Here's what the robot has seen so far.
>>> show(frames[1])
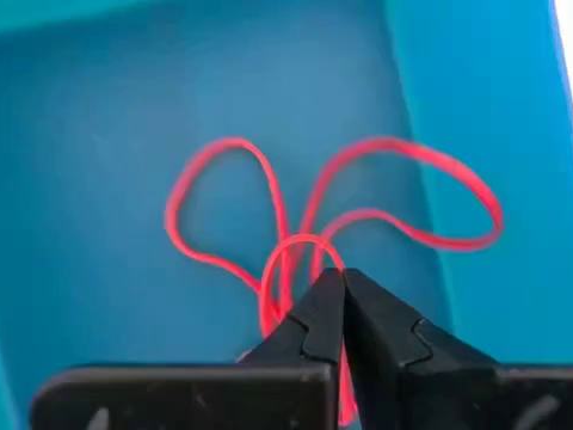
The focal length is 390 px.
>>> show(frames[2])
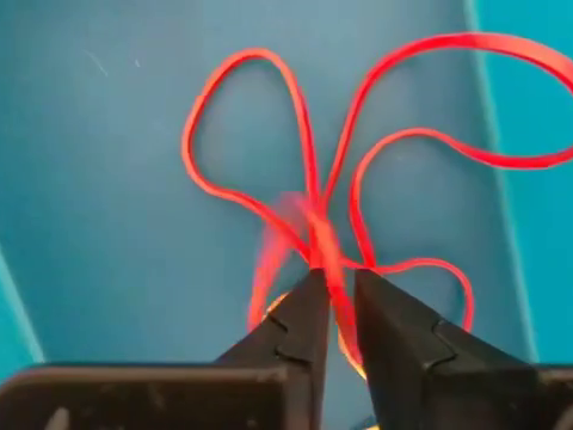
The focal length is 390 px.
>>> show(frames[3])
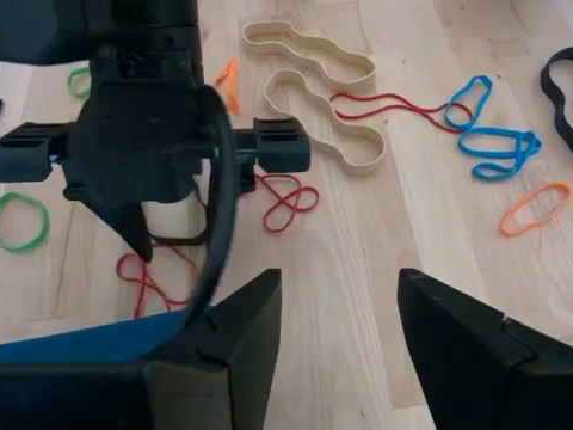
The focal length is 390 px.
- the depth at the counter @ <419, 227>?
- ~33.6 cm.
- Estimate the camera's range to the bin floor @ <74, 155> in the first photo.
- ~13.8 cm.
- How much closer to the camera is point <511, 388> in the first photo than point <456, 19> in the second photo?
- 7.6 cm.
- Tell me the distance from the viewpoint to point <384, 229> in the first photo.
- ~13.9 cm.
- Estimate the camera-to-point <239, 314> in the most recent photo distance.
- ~7.5 cm.
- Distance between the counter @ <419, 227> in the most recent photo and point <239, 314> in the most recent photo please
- ~29.0 cm.
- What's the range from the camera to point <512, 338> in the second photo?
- ~12.3 cm.
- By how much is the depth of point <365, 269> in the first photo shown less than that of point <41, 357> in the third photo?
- 11.2 cm.
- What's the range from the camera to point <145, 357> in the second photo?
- ~13.2 cm.
